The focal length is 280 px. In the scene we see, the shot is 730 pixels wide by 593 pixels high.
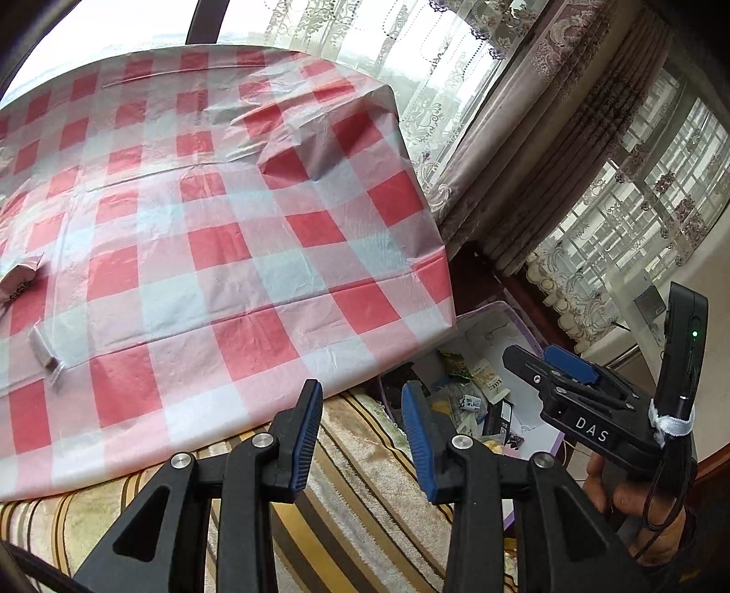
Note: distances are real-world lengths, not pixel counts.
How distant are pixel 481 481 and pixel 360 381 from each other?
173mm

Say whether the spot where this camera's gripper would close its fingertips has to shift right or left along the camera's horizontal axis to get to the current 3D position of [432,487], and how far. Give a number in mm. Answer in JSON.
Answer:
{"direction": "right", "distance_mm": 19}

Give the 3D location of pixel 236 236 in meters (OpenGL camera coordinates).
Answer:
(-0.125, 0.080, -0.257)

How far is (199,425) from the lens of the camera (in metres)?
0.153

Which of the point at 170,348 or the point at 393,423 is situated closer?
the point at 170,348

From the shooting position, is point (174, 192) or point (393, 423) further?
point (174, 192)

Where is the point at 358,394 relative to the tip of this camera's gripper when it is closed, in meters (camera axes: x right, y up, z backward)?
(-0.001, -0.032, -0.102)

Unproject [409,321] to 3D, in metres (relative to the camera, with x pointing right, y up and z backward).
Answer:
(0.049, -0.006, -0.280)

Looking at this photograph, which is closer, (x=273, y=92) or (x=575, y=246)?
(x=273, y=92)

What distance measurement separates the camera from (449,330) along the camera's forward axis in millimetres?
302

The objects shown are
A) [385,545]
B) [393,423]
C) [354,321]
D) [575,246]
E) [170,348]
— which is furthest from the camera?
[575,246]

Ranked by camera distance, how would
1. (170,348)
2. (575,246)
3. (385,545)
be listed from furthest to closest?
1. (575,246)
2. (170,348)
3. (385,545)

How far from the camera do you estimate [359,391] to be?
0.240 meters

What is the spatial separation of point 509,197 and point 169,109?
1.595m

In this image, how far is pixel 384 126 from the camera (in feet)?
1.006

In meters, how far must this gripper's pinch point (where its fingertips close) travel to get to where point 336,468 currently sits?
0.054

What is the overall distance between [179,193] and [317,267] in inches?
7.76

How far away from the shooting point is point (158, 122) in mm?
273

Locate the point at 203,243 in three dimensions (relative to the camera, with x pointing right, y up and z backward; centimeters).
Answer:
(-15.2, 7.0, -23.6)

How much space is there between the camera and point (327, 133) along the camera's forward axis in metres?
0.309

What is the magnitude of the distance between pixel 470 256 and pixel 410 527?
175.2 cm

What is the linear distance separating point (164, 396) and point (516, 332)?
491 millimetres

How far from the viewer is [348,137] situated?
1.034 feet

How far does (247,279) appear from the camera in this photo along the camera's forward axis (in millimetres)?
235

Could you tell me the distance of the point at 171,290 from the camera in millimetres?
199

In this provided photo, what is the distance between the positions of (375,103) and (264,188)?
0.186 meters

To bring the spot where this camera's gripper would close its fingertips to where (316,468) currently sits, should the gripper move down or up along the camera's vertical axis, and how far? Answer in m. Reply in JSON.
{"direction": "down", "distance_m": 0.049}
